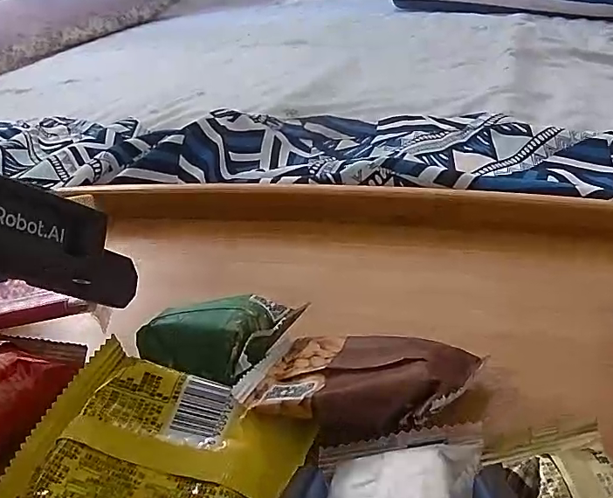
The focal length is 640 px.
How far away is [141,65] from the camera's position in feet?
2.950

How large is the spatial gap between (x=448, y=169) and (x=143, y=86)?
1.552ft

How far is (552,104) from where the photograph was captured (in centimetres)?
51.5

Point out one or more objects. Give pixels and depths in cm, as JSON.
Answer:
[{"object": "grey bed sheet", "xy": [408, 57], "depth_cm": 73.7}, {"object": "brown bar", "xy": [391, 374], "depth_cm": 17.9}, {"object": "yellow packet", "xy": [145, 450], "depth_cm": 17.5}, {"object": "small gold-and-dark wrapper", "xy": [570, 476], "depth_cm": 15.0}]

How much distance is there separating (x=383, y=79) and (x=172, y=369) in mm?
492

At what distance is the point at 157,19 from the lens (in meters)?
1.511

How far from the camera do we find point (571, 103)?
1.697 ft

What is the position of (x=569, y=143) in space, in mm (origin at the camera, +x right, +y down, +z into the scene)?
(168, -71, 396)

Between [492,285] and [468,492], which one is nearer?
[468,492]

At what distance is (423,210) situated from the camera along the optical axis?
0.309 metres

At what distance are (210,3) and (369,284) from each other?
151.3cm

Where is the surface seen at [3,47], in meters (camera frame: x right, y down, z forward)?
(-0.639, -0.428, 1.214)

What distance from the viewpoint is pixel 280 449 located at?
0.173 meters

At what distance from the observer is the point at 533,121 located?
18.80 inches

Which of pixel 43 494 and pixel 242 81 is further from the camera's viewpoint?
pixel 242 81

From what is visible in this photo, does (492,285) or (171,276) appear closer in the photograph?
(492,285)

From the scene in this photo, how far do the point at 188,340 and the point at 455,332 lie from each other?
3.85 inches

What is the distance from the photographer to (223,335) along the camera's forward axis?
20.4 centimetres
